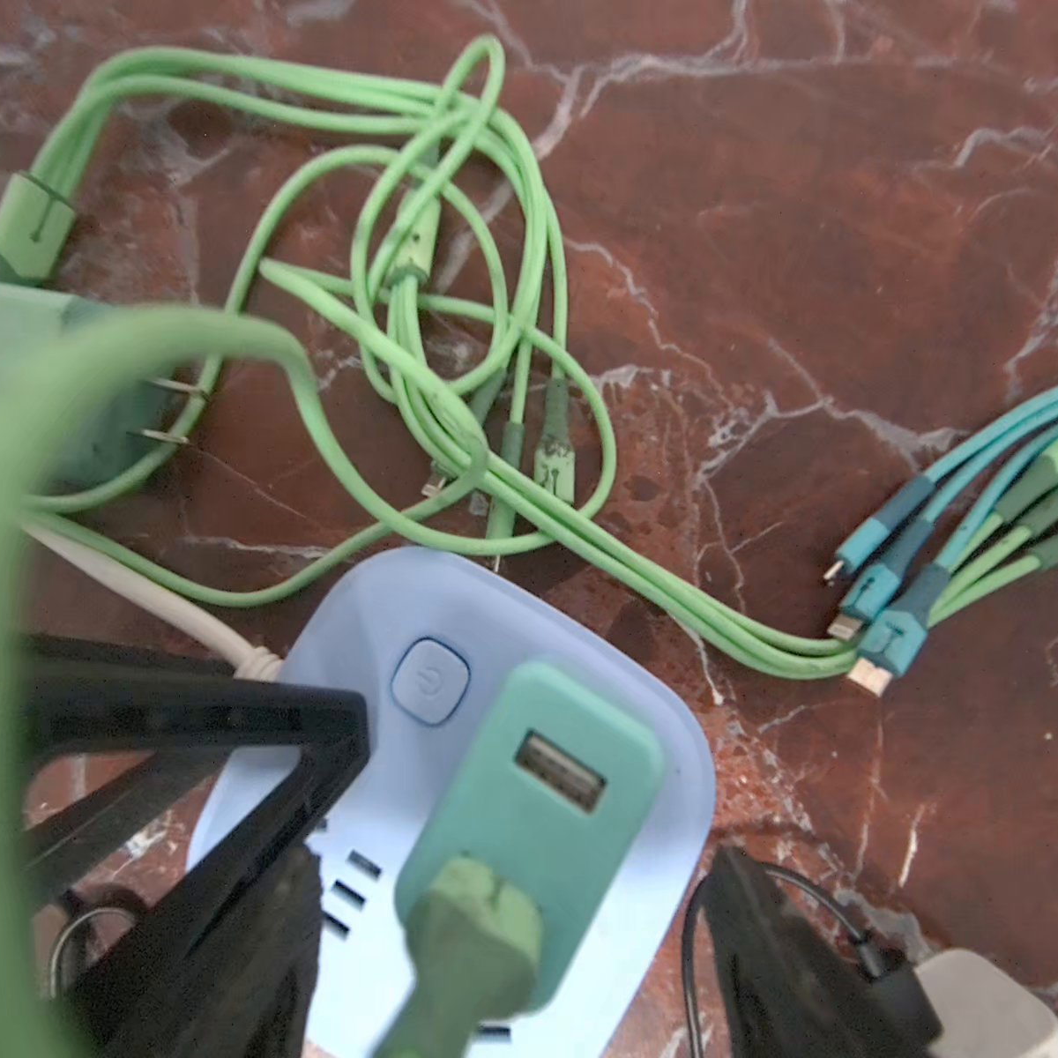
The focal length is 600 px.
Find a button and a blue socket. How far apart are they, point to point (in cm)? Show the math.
Button: at (429, 680), depth ≈ 13.0 cm
Blue socket: at (507, 605), depth ≈ 13.3 cm
Difference across the image ≈ 2.3 cm
Depth difference = 13.3 - 13.0 = 0.3 cm
Straight-line distance = sqrt(difference across the image^2 + depth difference^2) = sqrt(2.3^2 + 0.3^2) = 2.3 cm
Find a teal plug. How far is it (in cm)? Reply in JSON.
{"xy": [487, 825], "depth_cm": 8.3}
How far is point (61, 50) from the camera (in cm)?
18.0
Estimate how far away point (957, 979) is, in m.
0.145
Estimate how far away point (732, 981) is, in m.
0.083
